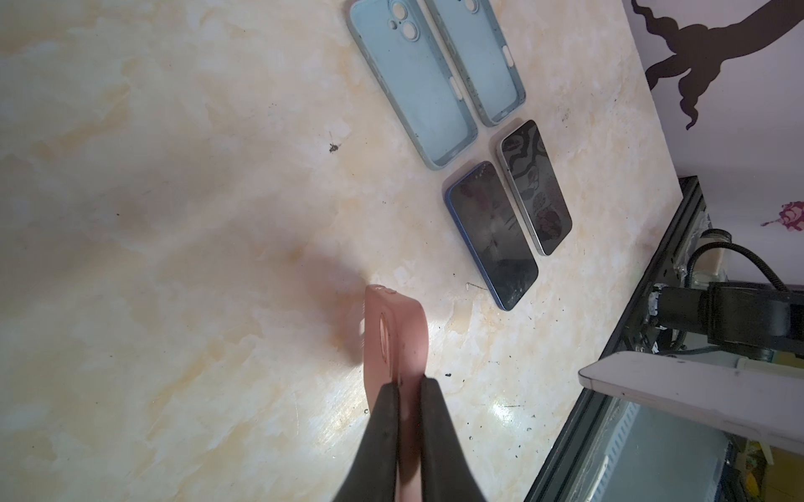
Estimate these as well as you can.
Q1. Where does the phone case at 406,60 sit relative to the end effector, in its frame, along all three axes?
A1. 0.1cm to the right, 11.1cm up, 24.8cm forward.

